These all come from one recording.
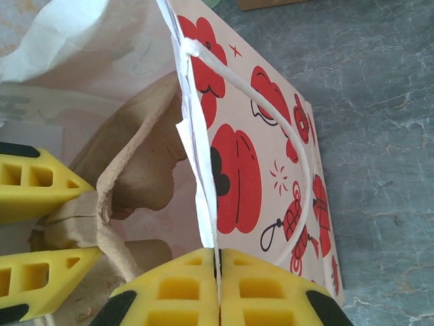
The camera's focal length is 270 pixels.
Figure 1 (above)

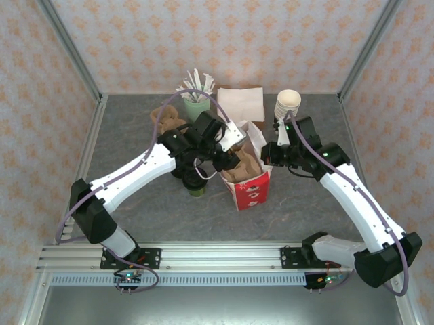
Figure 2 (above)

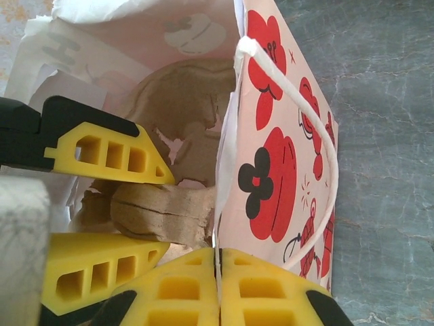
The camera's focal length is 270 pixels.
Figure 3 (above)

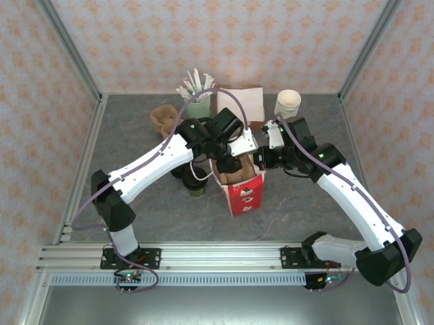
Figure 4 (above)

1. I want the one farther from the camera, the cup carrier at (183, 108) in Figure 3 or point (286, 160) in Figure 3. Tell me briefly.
The cup carrier at (183, 108) in Figure 3 is the farther one.
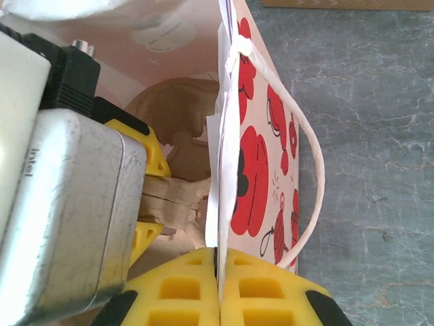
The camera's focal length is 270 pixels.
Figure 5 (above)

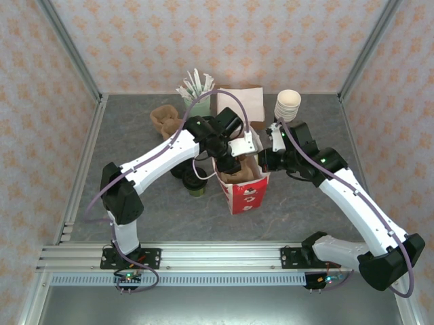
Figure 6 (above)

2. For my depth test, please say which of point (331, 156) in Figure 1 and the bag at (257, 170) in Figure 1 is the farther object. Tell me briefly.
Point (331, 156) in Figure 1 is more distant.
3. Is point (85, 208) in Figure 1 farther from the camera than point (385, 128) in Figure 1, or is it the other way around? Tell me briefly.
Point (385, 128) in Figure 1 sits farther back.
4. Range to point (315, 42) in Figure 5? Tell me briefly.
Somewhere near 34.2 cm.
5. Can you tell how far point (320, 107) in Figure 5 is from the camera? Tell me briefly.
I'd estimate 32.3 cm.
